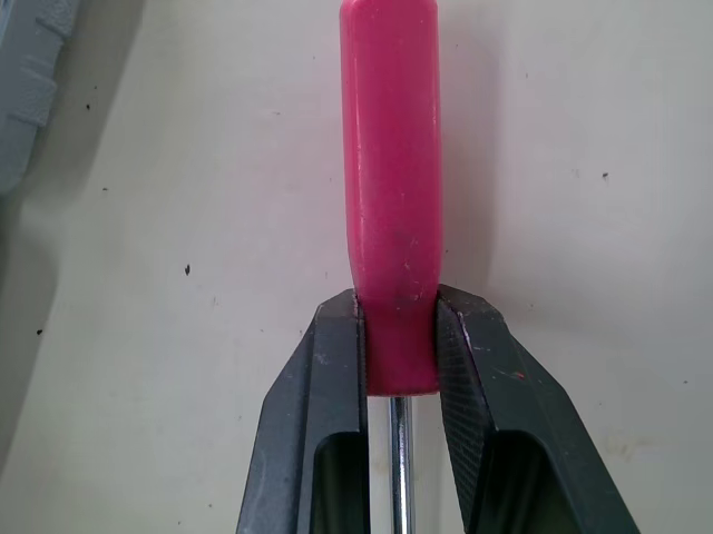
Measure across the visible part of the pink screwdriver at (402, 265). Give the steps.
True span ~ 1.8 cm
Endpoints: (352, 267), (440, 265)
Span in the image = sqrt((440 - 352)**2 + (267 - 265)**2) = 88 px
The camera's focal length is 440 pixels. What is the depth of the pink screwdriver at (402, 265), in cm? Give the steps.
Depth = focal length * true span / span in the image = 440 * 1.8 / 88 = 9.0 cm
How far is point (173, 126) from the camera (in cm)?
12.0
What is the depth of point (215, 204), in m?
0.118
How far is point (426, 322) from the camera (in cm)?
8.8
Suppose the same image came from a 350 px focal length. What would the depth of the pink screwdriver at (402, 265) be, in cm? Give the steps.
Depth = focal length * true span / span in the image = 350 * 1.8 / 88 = 7.2 cm
